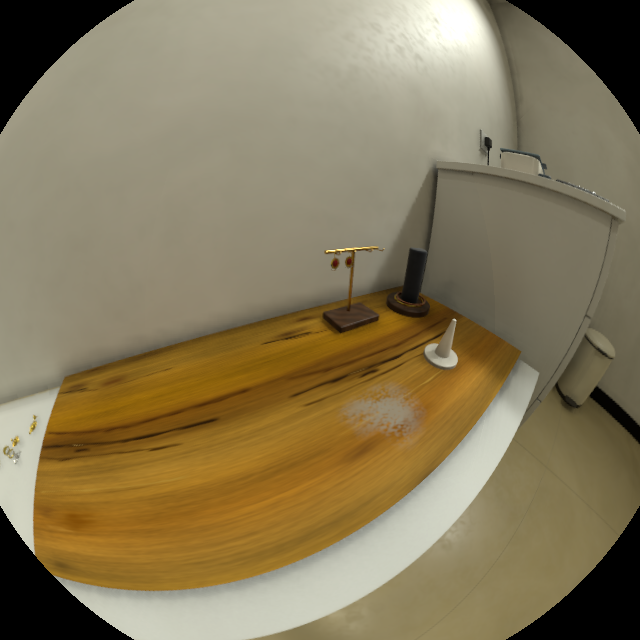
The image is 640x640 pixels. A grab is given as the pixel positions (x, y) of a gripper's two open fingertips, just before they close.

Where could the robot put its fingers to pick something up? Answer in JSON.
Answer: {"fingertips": [[436, 334], [457, 342]]}

